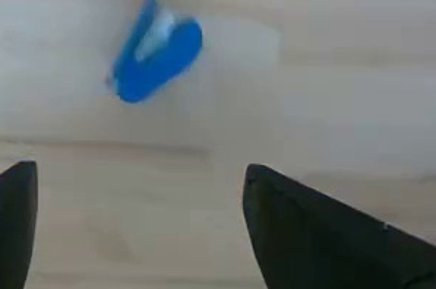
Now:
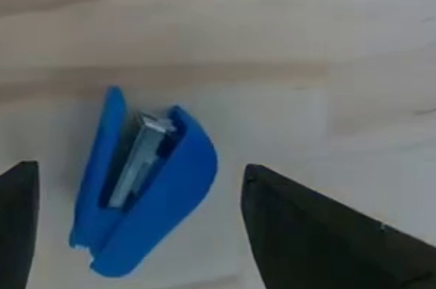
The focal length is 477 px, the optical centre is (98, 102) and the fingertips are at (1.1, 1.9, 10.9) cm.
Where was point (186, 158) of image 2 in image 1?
[182, 37]
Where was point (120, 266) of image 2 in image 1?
[135, 96]
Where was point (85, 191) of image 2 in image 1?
[123, 50]
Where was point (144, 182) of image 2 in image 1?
[157, 46]
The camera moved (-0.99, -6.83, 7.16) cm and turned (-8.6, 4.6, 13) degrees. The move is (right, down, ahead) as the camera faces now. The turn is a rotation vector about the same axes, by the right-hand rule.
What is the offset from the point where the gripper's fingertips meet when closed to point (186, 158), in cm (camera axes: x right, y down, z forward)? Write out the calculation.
Same point in image 1: (182, 37)
Lens distortion: small
Corrected for the turn = (182, 37) rotated by (8.6, -4.6, -13) degrees = (120, -50)
Shift in y = -50 - 158 = -208 px
Pixels from centre = -50 - 102 = -152 px
Depth = (focal length * move down - pixels from centre * move ahead) / shift = (477 * (-6.83) - (-152) * 7.16) / (-208) = (-3257.91 - (-1088.32)) / (-208) = -2169.59 / (-208) = 10.4 cm
Right of the camera = (x - centre x) * depth / focal length = (186 - 98) * 10.4 / 477 = 1.9 cm
Down from the camera = (y - centre y) * depth / focal length = (158 - 102) * 10.4 / 477 = 1.2 cm
From the fingertips = (right, down, depth) - fingertips = (1.9, 1.2, 10.4) - (1.1, 1.9, 10.9) = (0.8, -0.7, -0.5) cm
Between the fingers? yes
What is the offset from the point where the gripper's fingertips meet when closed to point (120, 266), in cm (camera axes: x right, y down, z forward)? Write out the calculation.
Same point in image 1: (135, 96)
Lens distortion: small
Corrected for the turn = (135, 96) rotated by (8.6, -4.6, -13) degrees = (87, 20)
Shift in y = 20 - 266 = -246 px
Pixels from centre = 20 - 102 = -82 px
Depth = (focal length * move down - pixels from centre * move ahead) / shift = (477 * (-6.83) - (-82) * 7.16) / (-246) = (-3257.91 - (-587.12)) / (-246) = -2670.79 / (-246) = 10.9 cm
Right of the camera = (x - centre x) * depth / focal length = (120 - 98) * 10.9 / 477 = 0.5 cm
Down from the camera = (y - centre y) * depth / focal length = (266 - 102) * 10.9 / 477 = 3.7 cm
From the fingertips = (right, down, depth) - fingertips = (0.5, 3.7, 10.9) - (1.1, 1.9, 10.9) = (-0.6, 1.8, 0.0) cm
Between the fingers? maybe
